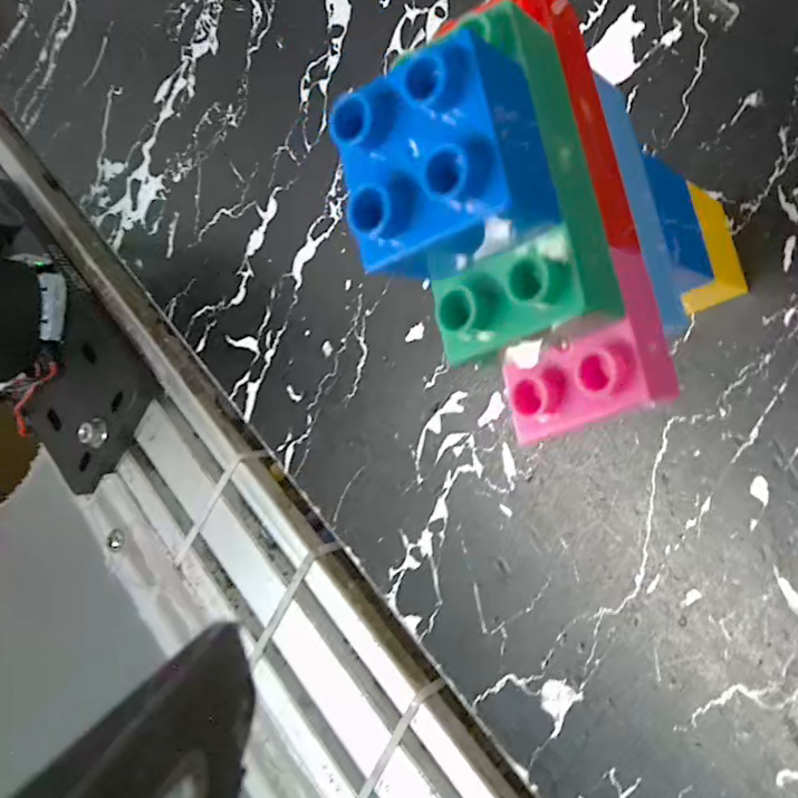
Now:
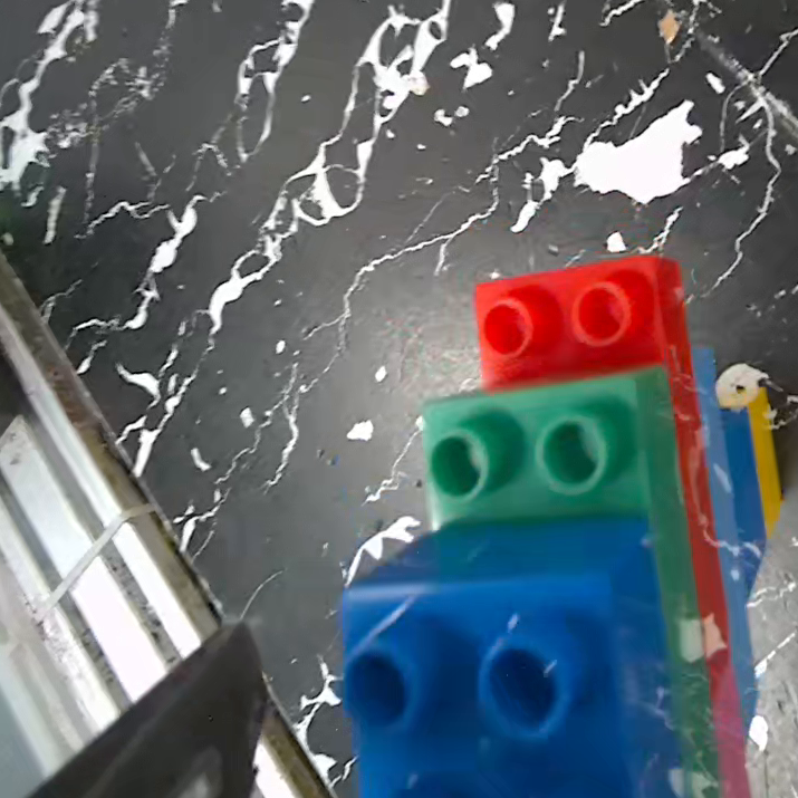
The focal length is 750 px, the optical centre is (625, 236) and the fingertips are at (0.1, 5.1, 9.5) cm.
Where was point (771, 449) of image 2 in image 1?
[732, 249]
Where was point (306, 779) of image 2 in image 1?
[398, 640]
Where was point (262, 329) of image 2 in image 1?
[333, 275]
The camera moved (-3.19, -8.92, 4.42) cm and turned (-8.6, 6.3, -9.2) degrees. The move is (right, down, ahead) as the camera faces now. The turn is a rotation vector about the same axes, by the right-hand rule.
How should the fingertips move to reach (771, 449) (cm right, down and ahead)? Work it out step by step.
In image 1: (732, 249)
Lens distortion: small
Corrected for the turn = (732, 249) rotated by (8.6, -6.3, 9.2) degrees = (655, 147)
Disparity in y = 147 - 449 = -302 px
Pixels from centre = 147 - 236 = -89 px
Depth = (focal length * move down - pixels from centre * move ahead) / disparity = (750 * (-8.92) - (-89) * 4.42) / (-302) = (-6690 - (-393.38)) / (-302) = -6296.62 / (-302) = 20.8 cm
Right of the camera: about 4.1 cm
Down from the camera: about 5.5 cm
From the fingertips = (right, down, depth) - fingertips = (4.1, 5.5, 20.8) - (0.1, 5.1, 9.5) = (4.0, 0.4, 11.3) cm
Between the fingers? no
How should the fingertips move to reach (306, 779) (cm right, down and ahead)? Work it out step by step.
In image 1: (398, 640)
Lens distortion: small
Corrected for the turn = (398, 640) rotated by (8.6, -6.3, 9.2) degrees = (270, 473)
Disparity in y = 473 - 779 = -306 px
Pixels from centre = 473 - 236 = 237 px
Depth = (focal length * move down - pixels from centre * move ahead) / disparity = (750 * (-8.92) - 237 * 4.42) / (-306) = (-6690 - 1047.54) / (-306) = -7737.54 / (-306) = 25.3 cm
Right of the camera: about -10.8 cm
Down from the camera: about 17.1 cm
From the fingertips = (right, down, depth) - fingertips = (-10.8, 17.1, 25.3) - (0.1, 5.1, 9.5) = (-10.9, 12.0, 15.8) cm
Between the fingers? no
